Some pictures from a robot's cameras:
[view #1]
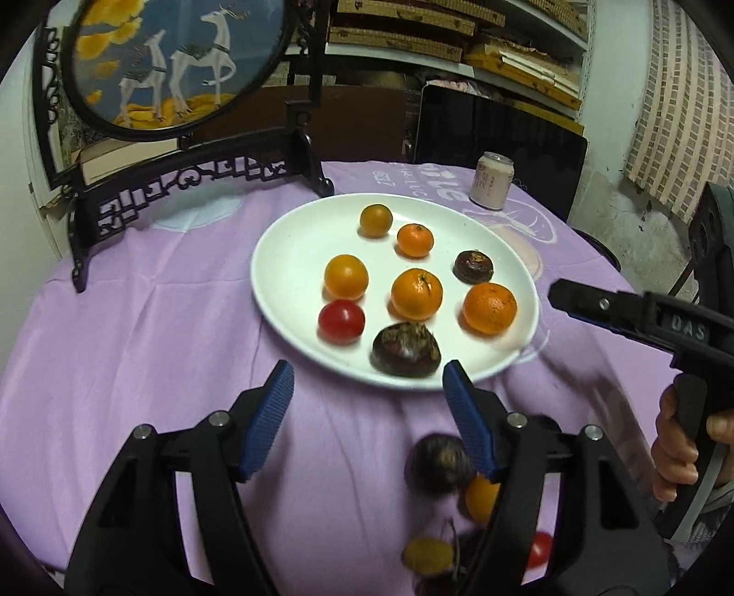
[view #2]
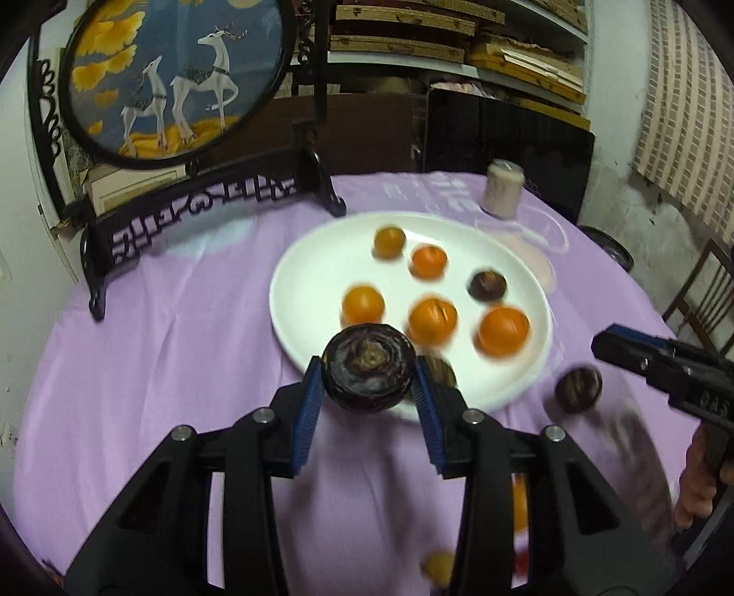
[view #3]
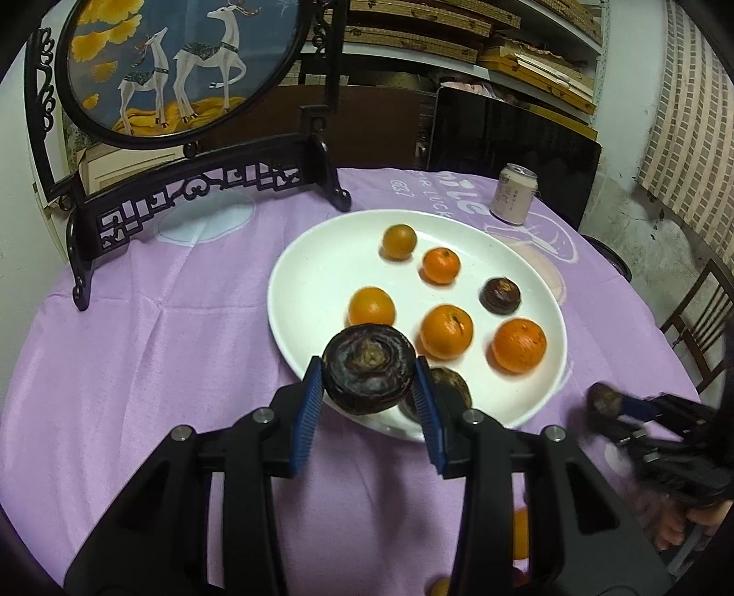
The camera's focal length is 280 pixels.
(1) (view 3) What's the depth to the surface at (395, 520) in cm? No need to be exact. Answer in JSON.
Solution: {"answer_cm": 12}
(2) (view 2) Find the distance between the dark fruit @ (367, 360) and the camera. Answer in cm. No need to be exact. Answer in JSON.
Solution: {"answer_cm": 11}
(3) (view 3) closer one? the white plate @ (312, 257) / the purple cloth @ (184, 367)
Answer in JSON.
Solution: {"answer": "purple cloth"}
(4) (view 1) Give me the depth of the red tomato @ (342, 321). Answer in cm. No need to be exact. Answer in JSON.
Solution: {"answer_cm": 18}
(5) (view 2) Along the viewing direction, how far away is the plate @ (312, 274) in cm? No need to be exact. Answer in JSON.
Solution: {"answer_cm": 28}
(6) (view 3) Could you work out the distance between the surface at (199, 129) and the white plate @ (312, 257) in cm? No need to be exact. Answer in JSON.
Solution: {"answer_cm": 21}
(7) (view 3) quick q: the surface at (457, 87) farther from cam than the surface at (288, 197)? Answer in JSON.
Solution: {"answer": true}
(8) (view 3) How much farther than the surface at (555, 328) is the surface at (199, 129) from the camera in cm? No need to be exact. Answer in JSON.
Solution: {"answer_cm": 4}
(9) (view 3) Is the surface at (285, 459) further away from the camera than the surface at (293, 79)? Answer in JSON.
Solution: {"answer": false}
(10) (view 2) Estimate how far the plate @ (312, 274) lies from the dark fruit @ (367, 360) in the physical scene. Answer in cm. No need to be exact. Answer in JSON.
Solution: {"answer_cm": 18}
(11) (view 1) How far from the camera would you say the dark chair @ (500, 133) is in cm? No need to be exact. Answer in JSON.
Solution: {"answer_cm": 93}
